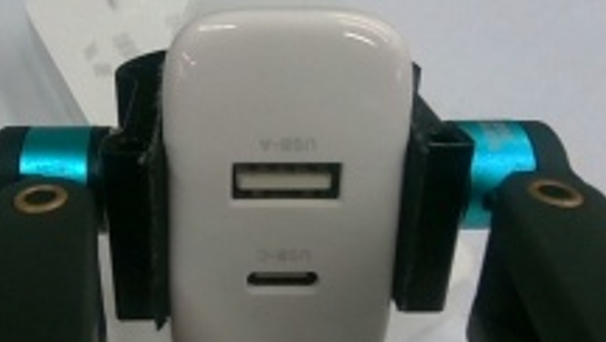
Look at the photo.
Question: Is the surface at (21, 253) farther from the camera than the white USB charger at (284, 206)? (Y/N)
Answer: N

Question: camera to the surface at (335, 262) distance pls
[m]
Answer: About 0.091 m

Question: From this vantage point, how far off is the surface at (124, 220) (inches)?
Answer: About 3.1 in

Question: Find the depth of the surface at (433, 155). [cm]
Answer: About 8.5 cm

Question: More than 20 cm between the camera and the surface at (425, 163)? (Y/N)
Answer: N

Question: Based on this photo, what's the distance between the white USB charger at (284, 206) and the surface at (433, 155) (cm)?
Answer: About 2.1 cm

